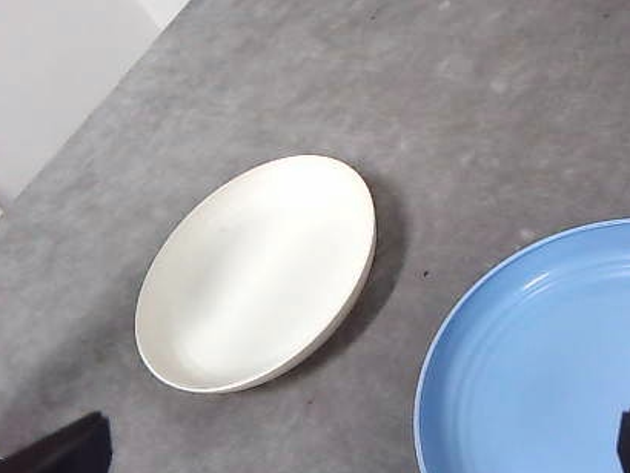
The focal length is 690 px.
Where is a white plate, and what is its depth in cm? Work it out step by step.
Location: (261, 272)
Opposite edges: (157, 376), (358, 175)
Size in the image = √((358 − 157)² + (376 − 175)²) = 284 px
Actual size ≈ 19.6 cm
Depth = focal length × actual size ÷ size in the image = 690 × 19.6 ÷ 284 = 47.6 cm
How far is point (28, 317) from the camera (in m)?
0.63
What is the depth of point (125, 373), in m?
0.53
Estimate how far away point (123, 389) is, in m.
0.52
